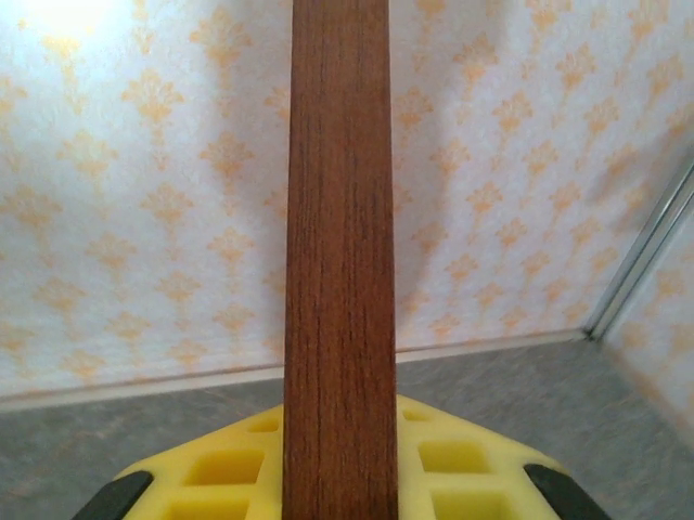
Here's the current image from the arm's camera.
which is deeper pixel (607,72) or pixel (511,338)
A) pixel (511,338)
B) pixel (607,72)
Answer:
A
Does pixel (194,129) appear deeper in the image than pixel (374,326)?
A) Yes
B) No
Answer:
A
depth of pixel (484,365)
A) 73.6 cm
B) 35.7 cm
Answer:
A
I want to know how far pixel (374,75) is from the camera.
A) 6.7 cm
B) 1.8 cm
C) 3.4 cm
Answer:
A
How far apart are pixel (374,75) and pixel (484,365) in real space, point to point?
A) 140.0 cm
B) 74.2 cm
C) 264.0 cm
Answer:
B
